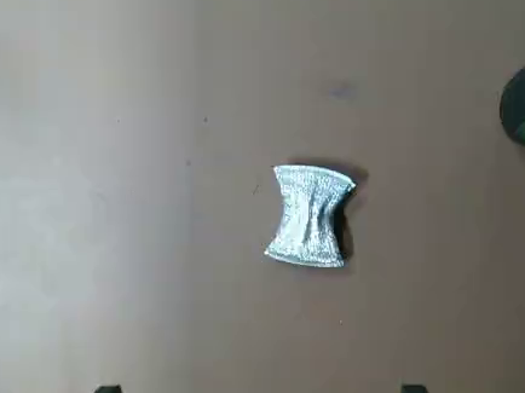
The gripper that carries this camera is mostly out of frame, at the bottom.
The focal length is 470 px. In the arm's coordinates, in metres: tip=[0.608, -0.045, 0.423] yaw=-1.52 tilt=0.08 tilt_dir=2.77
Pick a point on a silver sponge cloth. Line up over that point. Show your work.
Silver sponge cloth: pixel (312, 190)
Going straight down, the gripper lands at: (296, 207)
Gap right in the picture ~ 0.019 m
Gap up in the picture ~ 0.021 m
Picture right, in the arm's axes = (cos(yaw), sin(yaw)) = (cos(-1.52), sin(-1.52)) = (0.051, -0.999)
Picture up, in the arm's axes = (-sin(yaw), cos(yaw)) = (0.999, 0.051)
Move = gap right * picture right + gap up * picture up = 0.019 * (0.051, -0.999) + 0.021 * (0.999, 0.051) = (0.022, -0.018) m
New position = tip + move = (0.608, -0.045) + (0.022, -0.018) = (0.630, -0.063) m
Distance to move = sqrt(0.022**2 + (-0.018)**2) = 0.028 m
Lined up before moving (within 0.02 m)? 0.028 >= 0.02, so no
